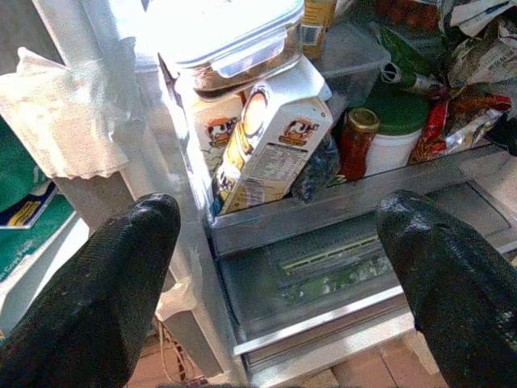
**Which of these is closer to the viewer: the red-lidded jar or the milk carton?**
the milk carton

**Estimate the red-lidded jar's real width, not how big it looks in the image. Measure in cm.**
~3.6 cm

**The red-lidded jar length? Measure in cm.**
~9.7 cm

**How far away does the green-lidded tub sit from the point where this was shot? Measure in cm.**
~40.7 cm

